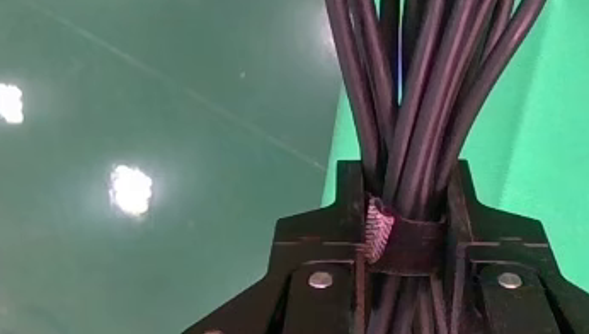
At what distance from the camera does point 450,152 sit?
0.15 meters

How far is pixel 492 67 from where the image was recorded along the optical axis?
0.462ft

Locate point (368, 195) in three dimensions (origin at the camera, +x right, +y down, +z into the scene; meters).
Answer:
(0.016, 0.006, 0.155)

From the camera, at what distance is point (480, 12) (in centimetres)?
13.5

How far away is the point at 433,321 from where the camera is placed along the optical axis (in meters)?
0.15

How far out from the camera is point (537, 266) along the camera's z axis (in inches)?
4.90

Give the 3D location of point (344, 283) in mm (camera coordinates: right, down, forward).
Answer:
(8, 19, 120)

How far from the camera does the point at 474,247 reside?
5.14 inches

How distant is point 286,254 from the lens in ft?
0.43

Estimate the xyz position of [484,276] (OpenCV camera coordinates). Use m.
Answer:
(0.032, 0.018, 0.121)

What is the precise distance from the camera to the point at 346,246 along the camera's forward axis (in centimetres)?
13.4

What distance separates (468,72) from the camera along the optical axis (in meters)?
0.14
